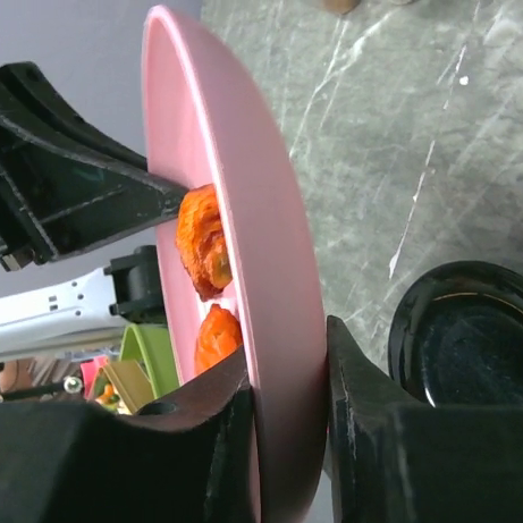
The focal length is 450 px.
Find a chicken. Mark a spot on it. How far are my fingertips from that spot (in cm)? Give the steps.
Where the fingertips would meet: at (305, 325), depth ~ 14.9 cm
Chicken: at (201, 241), depth ~ 16.3 cm
Ahead = object depth - fingertip depth = 16.3 - 14.9 = 1.4 cm
Right of the fingertips ~ -3.9 cm
Down from the fingertips ~ -2.9 cm
Distance = sqrt(ahead**2 + right**2 + down**2) = sqrt(1.4**2 + (-3.9)**2 + (-2.9)**2) = 5.1 cm
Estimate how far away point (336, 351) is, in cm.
10.7
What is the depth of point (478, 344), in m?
0.285
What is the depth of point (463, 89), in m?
0.290
